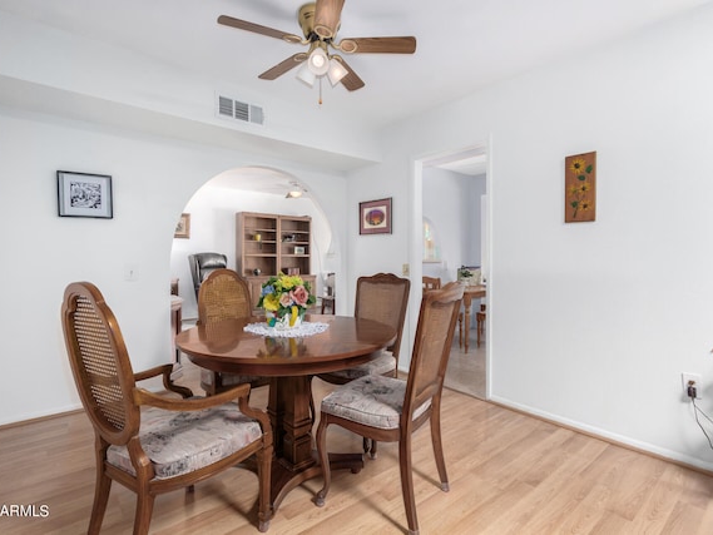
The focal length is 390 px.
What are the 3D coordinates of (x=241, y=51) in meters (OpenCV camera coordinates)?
(-0.74, -1.39, 2.50)

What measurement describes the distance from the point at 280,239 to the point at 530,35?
5861 millimetres

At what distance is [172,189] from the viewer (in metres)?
3.21

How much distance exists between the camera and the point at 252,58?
8.48 ft

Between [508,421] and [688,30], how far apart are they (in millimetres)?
2523

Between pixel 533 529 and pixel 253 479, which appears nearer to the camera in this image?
pixel 533 529

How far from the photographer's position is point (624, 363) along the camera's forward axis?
7.57 ft

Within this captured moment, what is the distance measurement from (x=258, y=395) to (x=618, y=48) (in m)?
3.45

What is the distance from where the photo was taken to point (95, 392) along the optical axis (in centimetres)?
139

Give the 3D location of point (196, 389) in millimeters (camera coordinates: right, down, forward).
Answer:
(-1358, 1030, 3296)

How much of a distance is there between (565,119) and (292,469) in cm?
269

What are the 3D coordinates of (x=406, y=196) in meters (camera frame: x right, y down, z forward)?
(0.48, -0.69, 3.71)

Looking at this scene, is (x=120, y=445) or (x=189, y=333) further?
(x=189, y=333)

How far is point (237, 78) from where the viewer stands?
288 centimetres

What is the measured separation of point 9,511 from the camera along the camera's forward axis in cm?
173

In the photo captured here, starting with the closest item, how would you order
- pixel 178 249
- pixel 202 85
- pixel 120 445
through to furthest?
1. pixel 120 445
2. pixel 202 85
3. pixel 178 249

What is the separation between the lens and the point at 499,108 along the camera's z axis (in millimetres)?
2922

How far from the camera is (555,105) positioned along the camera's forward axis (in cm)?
261

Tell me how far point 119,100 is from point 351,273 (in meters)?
2.60

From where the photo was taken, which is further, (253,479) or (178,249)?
(178,249)

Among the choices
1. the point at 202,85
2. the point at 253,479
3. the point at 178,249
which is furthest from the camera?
the point at 178,249

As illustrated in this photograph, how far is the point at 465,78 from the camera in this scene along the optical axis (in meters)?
2.84

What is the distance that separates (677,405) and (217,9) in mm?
3309
